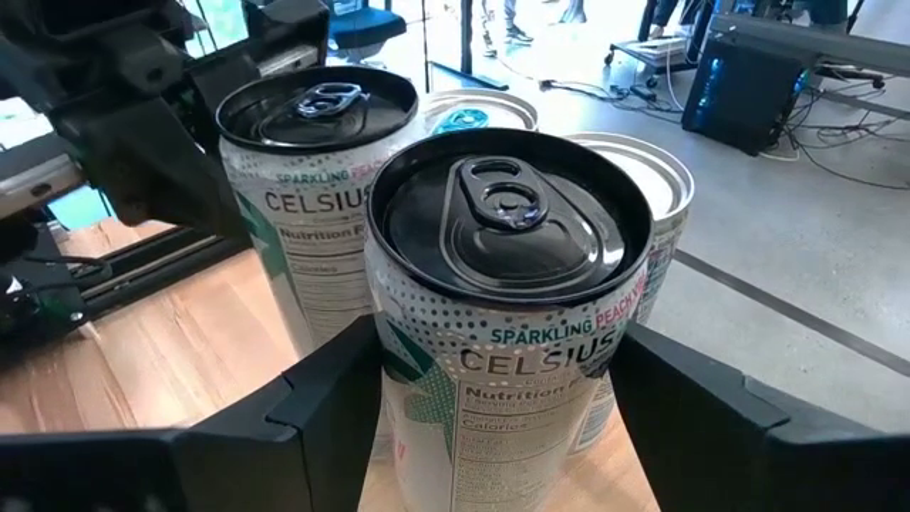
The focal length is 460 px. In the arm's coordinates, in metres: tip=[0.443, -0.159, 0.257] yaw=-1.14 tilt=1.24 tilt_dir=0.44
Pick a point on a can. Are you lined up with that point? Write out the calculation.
Can: at (509, 218)
Where the gripper would land if lowered vertically: (508, 333)
Error right in the image ≈ -0.002 m
Error up in the image ≈ -0.006 m (measured parallel to the ground, though from here the point appears above the landing spot)
Image right, in the arm's axes = (cos(yaw), sin(yaw)) = (cos(-1.14), sin(-1.14)) = (0.418, -0.909)
Image up, in the arm's axes = (-sin(yaw), cos(yaw)) = (0.909, 0.418)
Move = error right × image right + error up × image up = -0.002 × (0.418, -0.909) + (-0.006) × (0.909, 0.418) = (-0.006, -0.001) m
New position = tip + move = (0.443, -0.159) + (-0.006, -0.001) = (0.437, -0.160) m
Distance to move = √((-0.006)² + (-0.001)²) = 0.006 m
Lined up (within 0.02 m)? 0.006 < 0.02, so yes
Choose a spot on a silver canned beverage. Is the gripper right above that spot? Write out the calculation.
Silver canned beverage: at (459, 108)
Where the gripper would land if lowered vertically: (508, 333)
Error right in the image ≈ -0.012 m
Error up in the image ≈ 0.094 m
Image right, in the arm's axes = (cos(yaw), sin(yaw)) = (cos(-1.14), sin(-1.14)) = (0.418, -0.909)
Image up, in the arm's axes = (-sin(yaw), cos(yaw)) = (0.909, 0.418)
Move = error right × image right + error up × image up = -0.012 × (0.418, -0.909) + 0.094 × (0.909, 0.418) = (0.080, 0.050) m
New position = tip + move = (0.443, -0.159) + (0.080, 0.050) = (0.523, -0.109) m
Distance to move = √(0.080² + 0.050²) = 0.094 m
Lined up (within 0.02 m)? 0.094 ≥ 0.02, so no
